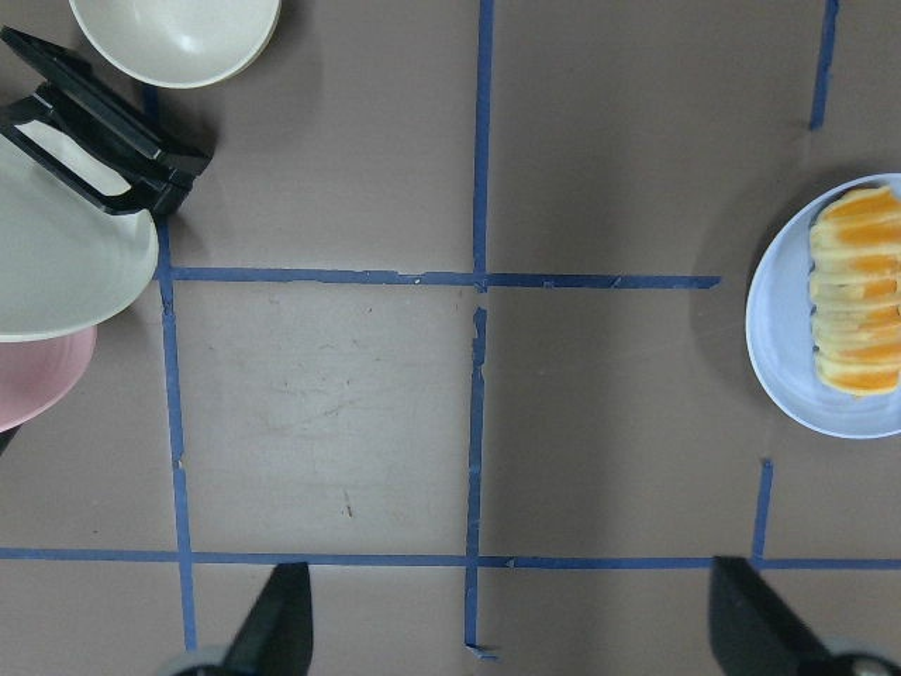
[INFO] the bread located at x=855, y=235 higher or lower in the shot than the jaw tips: Higher
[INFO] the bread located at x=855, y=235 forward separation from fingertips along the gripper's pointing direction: 0.31 metres
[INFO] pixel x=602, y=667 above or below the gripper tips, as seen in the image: Below
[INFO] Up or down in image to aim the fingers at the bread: Up
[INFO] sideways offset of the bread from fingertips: Right: 0.27 metres
